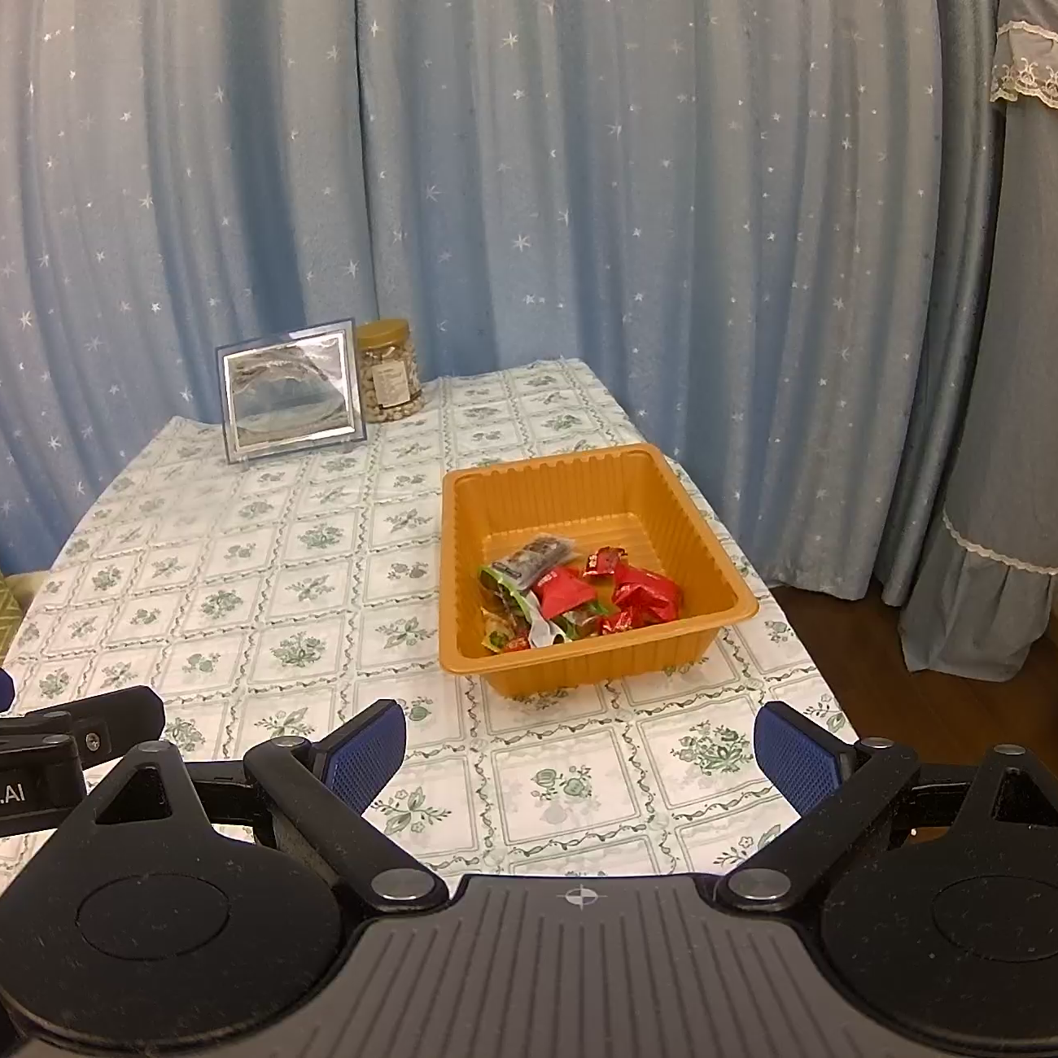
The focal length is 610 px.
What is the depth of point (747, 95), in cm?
77.9
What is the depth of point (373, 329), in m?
0.809
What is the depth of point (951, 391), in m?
1.142
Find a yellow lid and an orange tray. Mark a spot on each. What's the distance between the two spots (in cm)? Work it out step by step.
Yellow lid: at (385, 332), depth ≈ 80.0 cm
Orange tray: at (624, 497), depth ≈ 61.1 cm
Gap across the image ≈ 41.9 cm
Depth gap = 80.0 − 61.1 = 18.9 cm
Total distance = √(gap across the image² + depth gap²) = √(41.9² + 18.9²) = 46.0 cm
